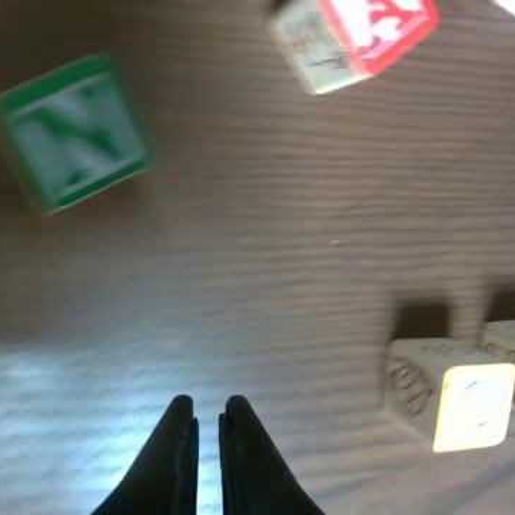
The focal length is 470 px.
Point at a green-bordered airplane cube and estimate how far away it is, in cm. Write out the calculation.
Position in the image: (73, 136)
Endpoints: (13, 160), (133, 103)
Size in the image = √((133 - 13)² + (160 - 103)²) = 133 px
Real size ≈ 3.2 cm
Distance = focal length · real size / size in the image = 470 · 3.2 / 133 = 11.3 cm
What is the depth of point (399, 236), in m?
0.177
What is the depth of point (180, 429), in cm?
7.7
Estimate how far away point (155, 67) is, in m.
0.144
